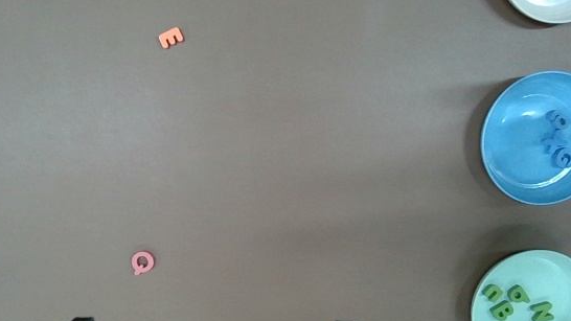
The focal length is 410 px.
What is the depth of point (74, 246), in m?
0.612
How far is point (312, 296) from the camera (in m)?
0.636
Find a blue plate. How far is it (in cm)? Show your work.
Position in the image: (526, 135)
Edges: (526, 76), (526, 203)
Span in pixels = 203 - 76 = 127 px
Real span ≈ 18.8 cm
Distance from the camera = focal length × real span / span in pixels = 410 × 18.8 / 127 = 60.7 cm
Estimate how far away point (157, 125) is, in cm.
59.8
